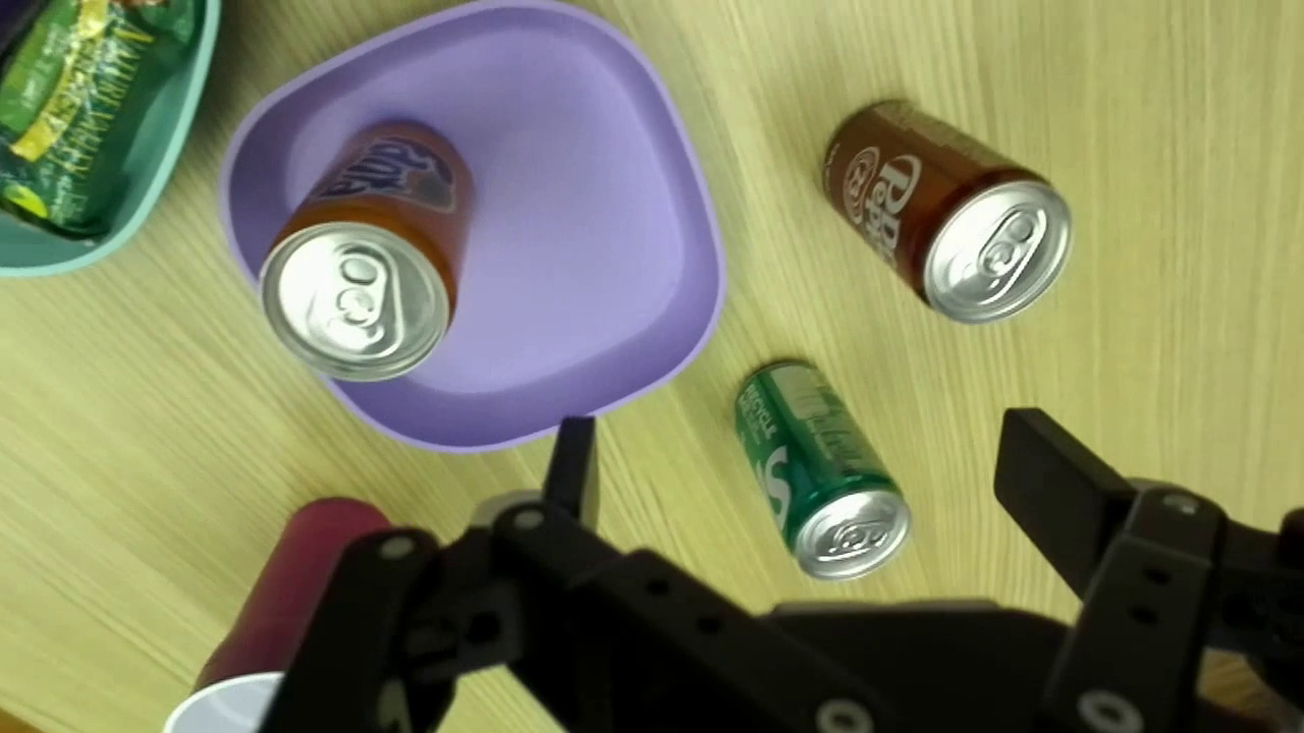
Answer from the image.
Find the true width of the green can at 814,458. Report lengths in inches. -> Approximately 2.1 in.
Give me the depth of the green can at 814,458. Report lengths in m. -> Roughly 0.330 m from the viewpoint.
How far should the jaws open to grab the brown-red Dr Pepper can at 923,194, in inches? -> Roughly 2.2 in.
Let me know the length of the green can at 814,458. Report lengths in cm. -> It's 11.2 cm long.
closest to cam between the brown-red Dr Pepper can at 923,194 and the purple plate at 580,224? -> It's the brown-red Dr Pepper can.
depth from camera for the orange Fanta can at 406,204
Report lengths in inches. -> Close to 9.1 in.
